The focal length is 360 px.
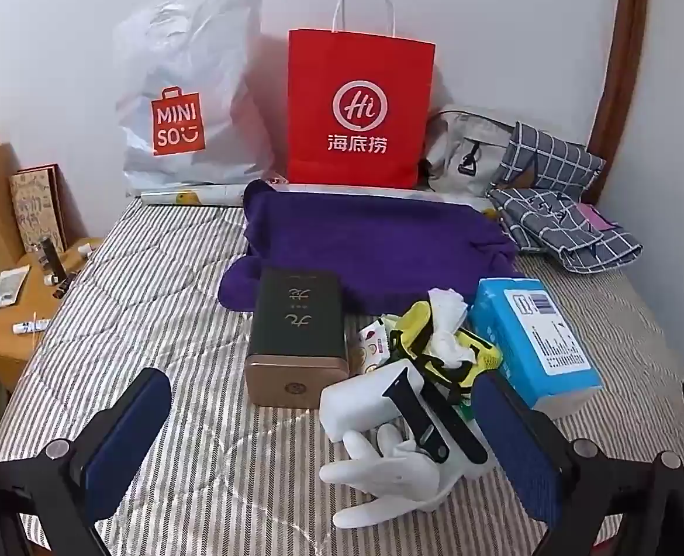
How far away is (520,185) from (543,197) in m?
0.049

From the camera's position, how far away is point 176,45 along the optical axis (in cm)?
39.7

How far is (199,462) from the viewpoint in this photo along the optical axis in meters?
0.250

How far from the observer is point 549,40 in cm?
53.4

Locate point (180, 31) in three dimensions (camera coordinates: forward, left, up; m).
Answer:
(0.386, 0.226, 0.353)

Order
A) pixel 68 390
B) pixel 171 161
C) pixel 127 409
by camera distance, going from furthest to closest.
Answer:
pixel 171 161, pixel 68 390, pixel 127 409

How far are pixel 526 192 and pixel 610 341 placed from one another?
0.978 ft

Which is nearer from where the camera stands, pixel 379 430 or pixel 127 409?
pixel 127 409

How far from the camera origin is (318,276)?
0.347 m

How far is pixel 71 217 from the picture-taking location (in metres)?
0.702

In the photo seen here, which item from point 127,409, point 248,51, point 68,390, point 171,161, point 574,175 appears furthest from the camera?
point 574,175

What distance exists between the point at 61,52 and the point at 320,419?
82.0 cm

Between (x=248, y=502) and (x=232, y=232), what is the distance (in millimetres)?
369

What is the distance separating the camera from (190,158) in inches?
19.19

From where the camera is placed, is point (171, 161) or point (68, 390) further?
point (171, 161)

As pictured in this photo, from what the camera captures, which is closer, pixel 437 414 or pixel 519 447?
pixel 519 447

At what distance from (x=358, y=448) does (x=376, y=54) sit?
1.699 feet

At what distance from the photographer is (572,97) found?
0.618 m

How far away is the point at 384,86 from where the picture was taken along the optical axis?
1.638 ft

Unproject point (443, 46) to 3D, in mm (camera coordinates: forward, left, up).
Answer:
(555, -198, 433)

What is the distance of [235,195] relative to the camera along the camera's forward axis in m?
0.535

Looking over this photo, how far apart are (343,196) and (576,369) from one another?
397 millimetres

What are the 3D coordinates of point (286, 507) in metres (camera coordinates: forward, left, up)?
(0.232, 0.040, -0.176)
